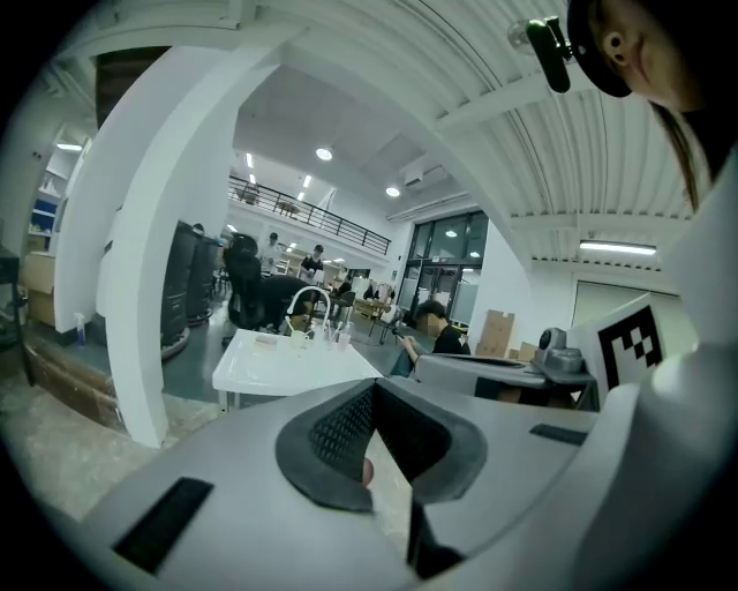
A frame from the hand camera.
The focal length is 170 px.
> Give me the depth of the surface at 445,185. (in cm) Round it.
approximately 529 cm
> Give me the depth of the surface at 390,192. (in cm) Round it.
approximately 608 cm
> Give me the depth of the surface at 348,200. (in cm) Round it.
approximately 667 cm
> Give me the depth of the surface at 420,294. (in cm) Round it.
approximately 626 cm
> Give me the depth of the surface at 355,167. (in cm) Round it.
approximately 560 cm
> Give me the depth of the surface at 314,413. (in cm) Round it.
approximately 7 cm
